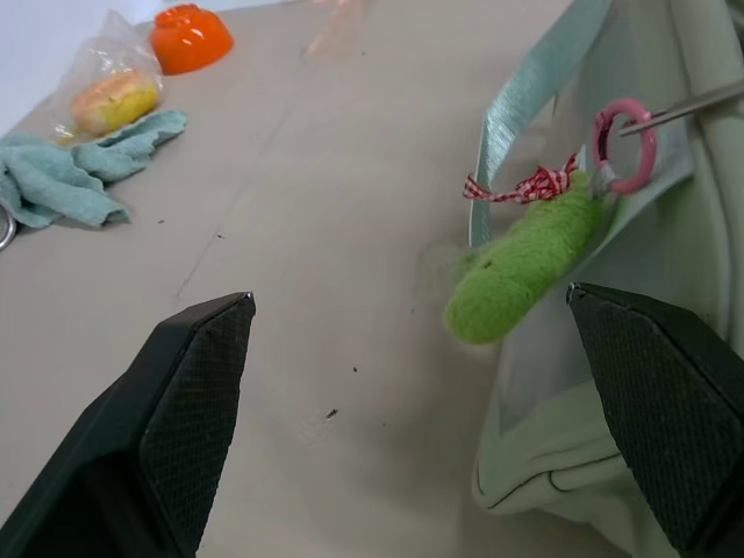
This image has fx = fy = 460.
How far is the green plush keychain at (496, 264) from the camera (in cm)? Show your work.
True span ≈ 5.2 cm
Edge pixels: (446, 318), (584, 171)
Apparent span = sqrt((584 - 446)^2 + (318 - 171)^2) = 202 px
Depth = focal length * true span / apparent span = 460 * 5.2 / 202 = 11.8 cm
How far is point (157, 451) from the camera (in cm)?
5.9
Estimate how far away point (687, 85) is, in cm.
8.9
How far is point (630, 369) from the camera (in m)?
0.077
